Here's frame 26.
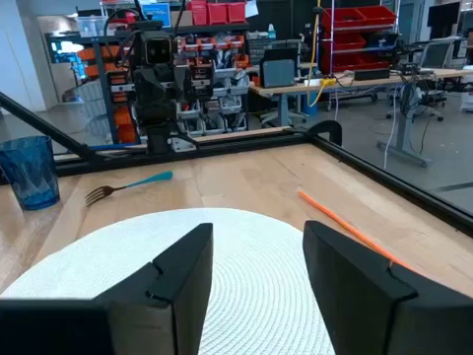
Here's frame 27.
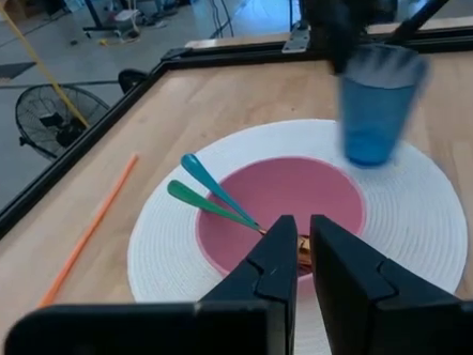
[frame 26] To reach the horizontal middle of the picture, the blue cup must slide right.
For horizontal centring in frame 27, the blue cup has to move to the left.
